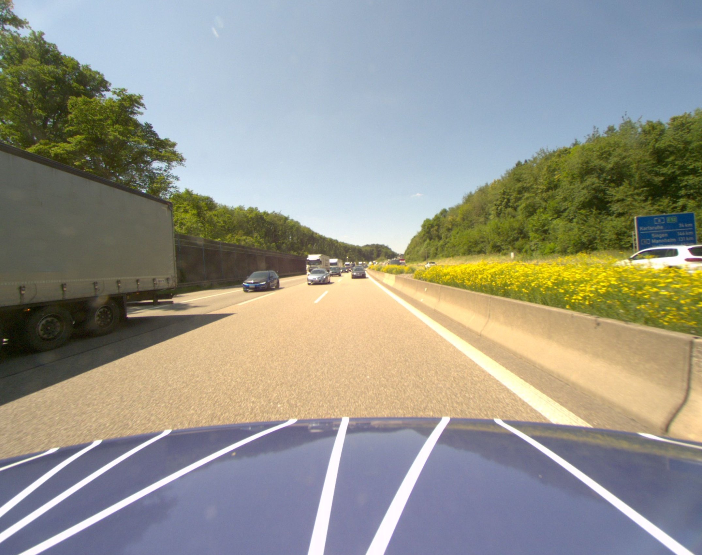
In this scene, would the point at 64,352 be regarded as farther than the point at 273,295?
No

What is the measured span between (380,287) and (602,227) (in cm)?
3201

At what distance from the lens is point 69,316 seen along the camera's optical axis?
22.5 feet

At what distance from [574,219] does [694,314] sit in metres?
59.0

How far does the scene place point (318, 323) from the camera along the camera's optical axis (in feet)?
28.9

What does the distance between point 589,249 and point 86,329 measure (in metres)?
48.8

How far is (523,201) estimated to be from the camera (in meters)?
55.4

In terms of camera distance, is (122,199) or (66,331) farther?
(122,199)

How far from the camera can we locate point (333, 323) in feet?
28.7

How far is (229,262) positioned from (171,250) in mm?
26210

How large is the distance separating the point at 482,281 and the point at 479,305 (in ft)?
3.27

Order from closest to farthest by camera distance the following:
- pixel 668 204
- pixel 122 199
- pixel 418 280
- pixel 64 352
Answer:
pixel 64 352, pixel 122 199, pixel 418 280, pixel 668 204

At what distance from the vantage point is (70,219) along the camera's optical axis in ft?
21.4

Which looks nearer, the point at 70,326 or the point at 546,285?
the point at 546,285

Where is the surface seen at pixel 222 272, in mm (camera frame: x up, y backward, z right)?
(573, -33115, -14449)

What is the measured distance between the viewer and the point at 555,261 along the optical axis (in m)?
37.0

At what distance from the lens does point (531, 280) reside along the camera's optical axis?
5738mm

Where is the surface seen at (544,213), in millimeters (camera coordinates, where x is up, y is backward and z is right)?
(10588, -49630, 32104)

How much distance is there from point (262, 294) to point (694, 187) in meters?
49.0

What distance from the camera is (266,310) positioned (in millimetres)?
11636

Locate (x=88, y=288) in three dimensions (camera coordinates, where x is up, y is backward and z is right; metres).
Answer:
(-0.27, -6.98, -6.28)

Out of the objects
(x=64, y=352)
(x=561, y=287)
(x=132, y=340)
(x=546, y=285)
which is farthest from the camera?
(x=132, y=340)

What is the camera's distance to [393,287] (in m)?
19.6
